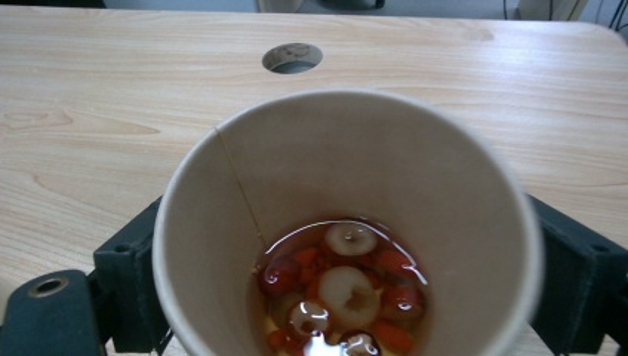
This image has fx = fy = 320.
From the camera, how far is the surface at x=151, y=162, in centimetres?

19.5 centimetres.

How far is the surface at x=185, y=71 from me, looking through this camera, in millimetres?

262 millimetres.

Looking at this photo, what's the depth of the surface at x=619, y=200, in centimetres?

15.5 centimetres.

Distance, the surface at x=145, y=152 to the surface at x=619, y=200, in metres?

0.259 metres.

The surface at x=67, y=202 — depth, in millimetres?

179 millimetres.

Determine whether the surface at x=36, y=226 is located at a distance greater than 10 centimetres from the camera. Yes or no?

Yes.

